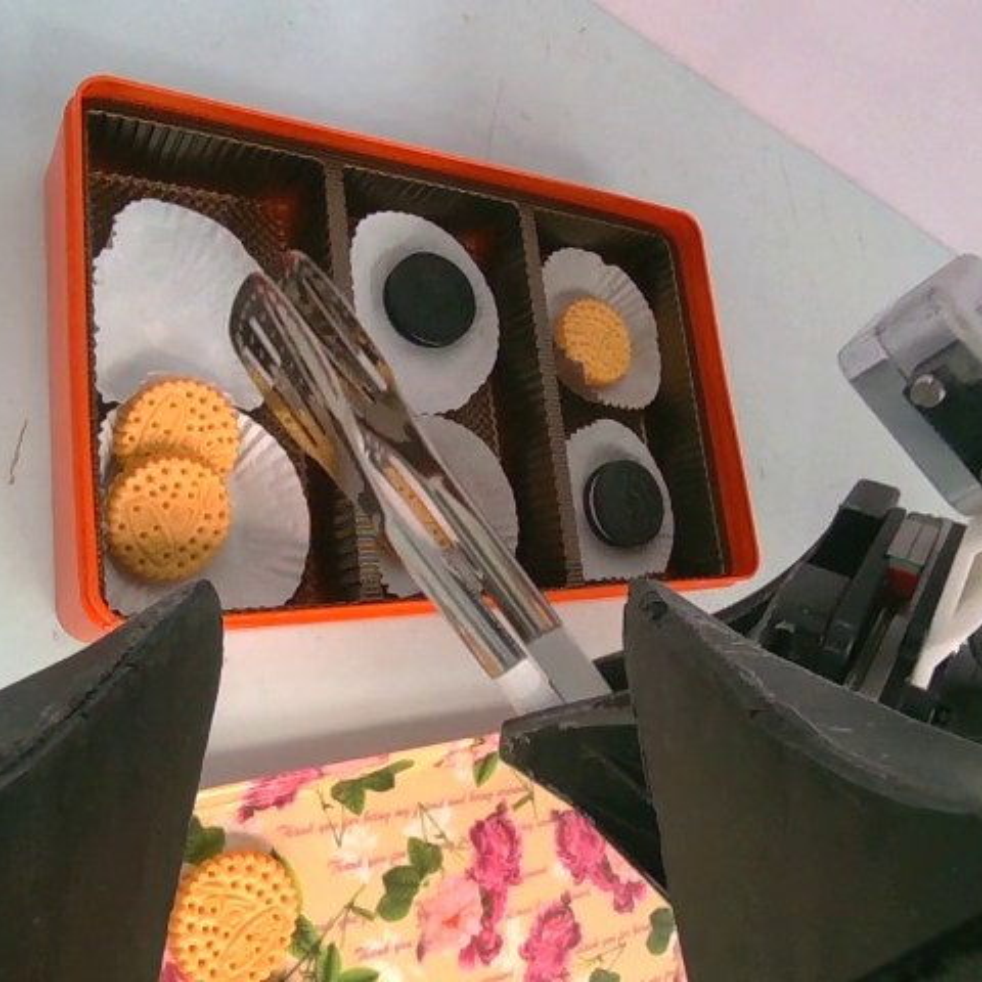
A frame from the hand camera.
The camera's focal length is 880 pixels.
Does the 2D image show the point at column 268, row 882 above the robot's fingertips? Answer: no
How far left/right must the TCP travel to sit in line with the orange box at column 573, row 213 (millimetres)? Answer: right: 76 mm
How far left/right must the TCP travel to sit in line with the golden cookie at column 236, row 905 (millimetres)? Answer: left: 70 mm
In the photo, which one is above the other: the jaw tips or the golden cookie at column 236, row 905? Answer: the jaw tips
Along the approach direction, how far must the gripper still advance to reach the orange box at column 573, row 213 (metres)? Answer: 0.311 m
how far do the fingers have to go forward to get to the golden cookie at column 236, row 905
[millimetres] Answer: 7 mm
